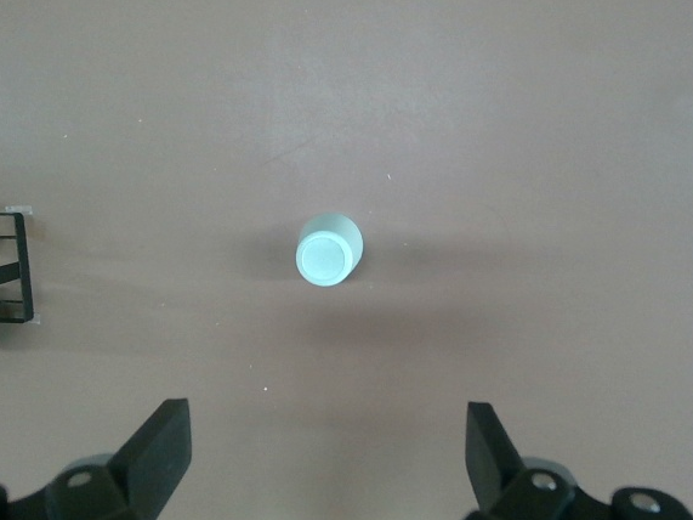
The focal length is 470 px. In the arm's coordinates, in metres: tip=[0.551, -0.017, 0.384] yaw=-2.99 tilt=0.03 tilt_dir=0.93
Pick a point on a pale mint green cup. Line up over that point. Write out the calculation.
Pale mint green cup: pixel (328, 253)
Going straight down, the gripper lands at: (357, 257)
Error right in the picture ≈ -0.028 m
Error up in the picture ≈ 0.009 m
Picture right, in the arm's axes = (cos(yaw), sin(yaw)) = (cos(-2.99), sin(-2.99)) = (-0.989, -0.151)
Picture up, in the arm's axes = (-sin(yaw), cos(yaw)) = (0.151, -0.989)
Move = error right · picture right + error up · picture up = -0.028 · (-0.989, -0.151) + 0.009 · (0.151, -0.989) = (0.029, -0.005) m
Goal = tip + move = (0.551, -0.017) + (0.029, -0.005) = (0.580, -0.022) m
Length of the move = √(0.029² + (-0.005)²) = 0.029 m
Already lined up (within 0.02 m)? 0.029 ≥ 0.02, so no
